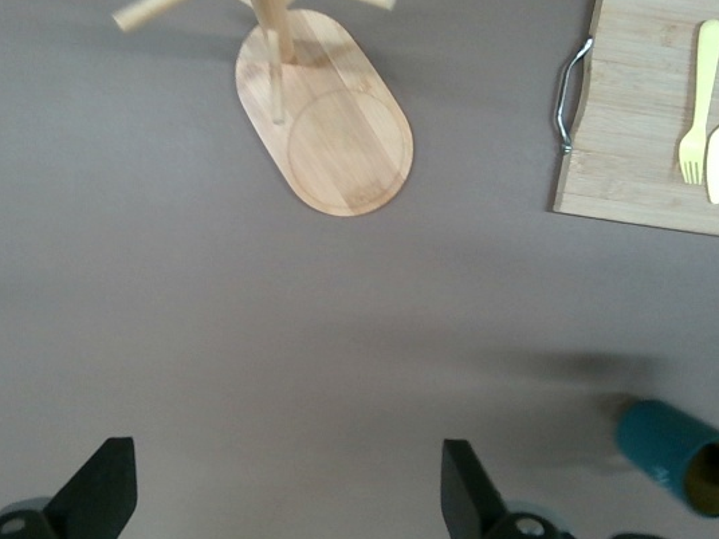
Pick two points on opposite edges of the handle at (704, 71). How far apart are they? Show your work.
Real size ≈ 10.2 cm
Endpoints: (697, 126), (712, 19)
Size in pixels = √((712 − 697)² + (126 − 19)²) = 108 px
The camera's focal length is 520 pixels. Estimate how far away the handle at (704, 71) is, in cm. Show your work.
Depth = focal length × real size ÷ size in pixels = 520 × 10.2 ÷ 108 = 49.1 cm
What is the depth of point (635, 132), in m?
0.530
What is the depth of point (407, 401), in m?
0.591
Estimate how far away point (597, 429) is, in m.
0.599
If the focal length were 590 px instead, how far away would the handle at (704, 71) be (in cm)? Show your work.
Depth = focal length × real size ÷ size in pixels = 590 × 10.2 ÷ 108 = 55.7 cm
